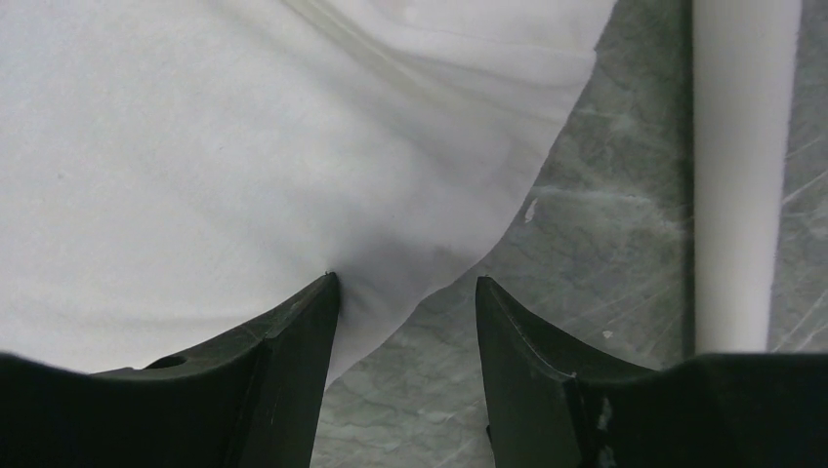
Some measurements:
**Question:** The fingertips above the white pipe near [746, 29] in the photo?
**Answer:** no

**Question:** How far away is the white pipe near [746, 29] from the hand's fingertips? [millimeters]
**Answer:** roughly 129 millimeters

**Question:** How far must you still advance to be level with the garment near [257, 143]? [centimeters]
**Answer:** roughly 2 centimeters

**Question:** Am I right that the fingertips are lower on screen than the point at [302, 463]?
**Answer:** no

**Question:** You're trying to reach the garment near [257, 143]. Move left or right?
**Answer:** left

